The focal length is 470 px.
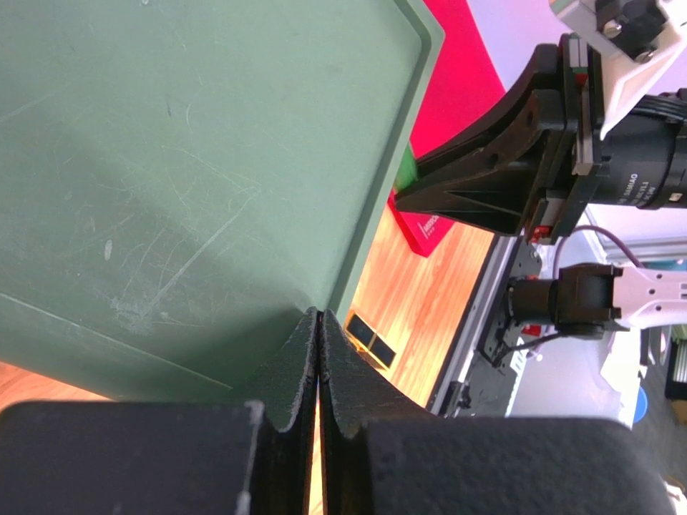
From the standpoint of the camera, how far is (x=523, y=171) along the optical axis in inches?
9.94

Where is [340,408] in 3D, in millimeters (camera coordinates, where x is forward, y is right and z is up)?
(76, -1, -25)

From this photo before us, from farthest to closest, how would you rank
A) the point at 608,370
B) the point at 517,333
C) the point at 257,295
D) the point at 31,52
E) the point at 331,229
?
1. the point at 608,370
2. the point at 517,333
3. the point at 331,229
4. the point at 257,295
5. the point at 31,52

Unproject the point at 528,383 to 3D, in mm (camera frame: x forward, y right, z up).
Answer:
(684, 268, -183)

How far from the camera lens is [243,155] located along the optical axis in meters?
0.134

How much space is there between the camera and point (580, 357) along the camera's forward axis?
0.811 meters

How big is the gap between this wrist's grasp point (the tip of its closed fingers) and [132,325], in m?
0.059

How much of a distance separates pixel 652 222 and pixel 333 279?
2.874 ft

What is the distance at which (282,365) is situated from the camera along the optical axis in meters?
0.099

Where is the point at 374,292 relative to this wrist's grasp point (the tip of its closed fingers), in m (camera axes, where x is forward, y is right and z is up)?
(0.334, 0.040, -0.016)

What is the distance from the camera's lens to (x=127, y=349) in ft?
0.351

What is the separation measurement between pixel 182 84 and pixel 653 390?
3407mm

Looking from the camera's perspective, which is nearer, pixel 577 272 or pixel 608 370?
pixel 577 272

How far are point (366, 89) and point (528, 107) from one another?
0.324 feet

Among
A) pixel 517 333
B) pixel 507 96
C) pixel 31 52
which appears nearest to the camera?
pixel 31 52

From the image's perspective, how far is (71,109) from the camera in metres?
0.102

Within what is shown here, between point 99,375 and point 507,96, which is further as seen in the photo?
point 507,96

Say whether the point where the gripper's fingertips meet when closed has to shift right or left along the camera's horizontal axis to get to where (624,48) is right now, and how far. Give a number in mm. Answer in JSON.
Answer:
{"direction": "right", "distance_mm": 114}

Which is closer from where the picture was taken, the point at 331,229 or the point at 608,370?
the point at 331,229

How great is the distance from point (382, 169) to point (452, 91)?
46.6cm

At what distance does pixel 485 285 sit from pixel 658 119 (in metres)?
0.411

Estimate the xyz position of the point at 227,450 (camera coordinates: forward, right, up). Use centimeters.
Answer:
(3.2, -0.8, -1.3)

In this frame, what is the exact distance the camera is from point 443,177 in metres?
0.283

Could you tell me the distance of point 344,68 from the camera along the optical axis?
0.538 feet

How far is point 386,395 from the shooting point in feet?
0.277

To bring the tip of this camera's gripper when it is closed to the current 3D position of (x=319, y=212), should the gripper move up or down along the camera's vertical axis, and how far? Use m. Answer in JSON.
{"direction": "up", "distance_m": 0.035}

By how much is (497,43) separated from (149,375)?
713 mm
